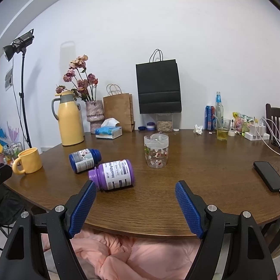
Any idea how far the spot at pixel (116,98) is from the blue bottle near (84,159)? 60.7 cm.
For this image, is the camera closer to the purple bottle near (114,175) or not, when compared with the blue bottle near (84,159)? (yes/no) Yes.
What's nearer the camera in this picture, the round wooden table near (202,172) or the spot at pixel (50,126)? The round wooden table near (202,172).
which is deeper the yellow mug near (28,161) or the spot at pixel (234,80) The spot at pixel (234,80).
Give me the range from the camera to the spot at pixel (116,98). 87.0 cm.
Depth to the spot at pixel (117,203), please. 24.9 cm.
